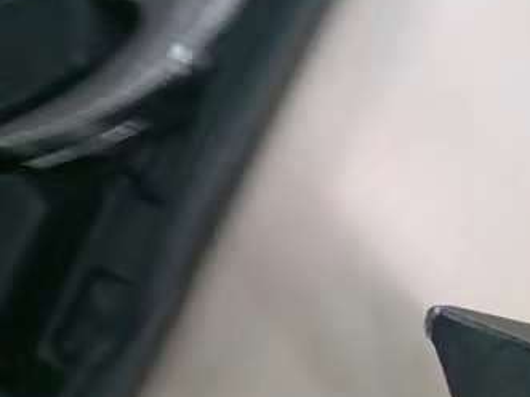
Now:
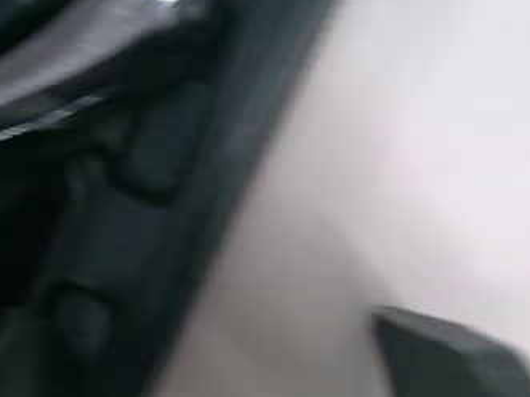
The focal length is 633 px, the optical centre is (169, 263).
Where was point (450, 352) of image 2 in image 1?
on the gripper
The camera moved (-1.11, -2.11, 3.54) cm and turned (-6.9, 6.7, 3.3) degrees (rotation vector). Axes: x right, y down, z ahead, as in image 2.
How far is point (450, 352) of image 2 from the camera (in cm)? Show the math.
Match in image 1: it moves with the camera, so can't triangulate
Depth by eye ≈ 8.1 cm
